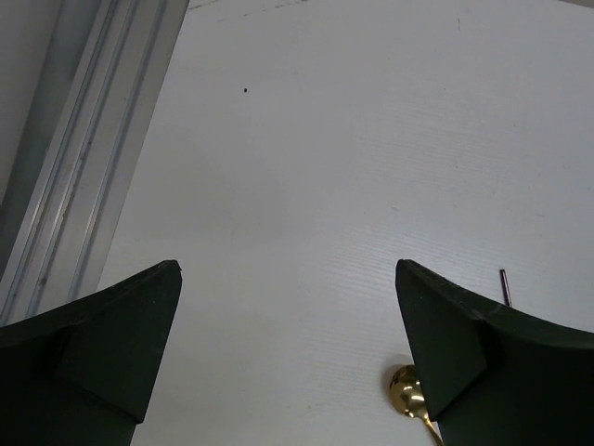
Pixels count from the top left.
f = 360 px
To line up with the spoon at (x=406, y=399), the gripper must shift right.
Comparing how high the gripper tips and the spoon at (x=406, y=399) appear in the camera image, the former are higher.
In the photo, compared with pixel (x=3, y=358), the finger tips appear higher.
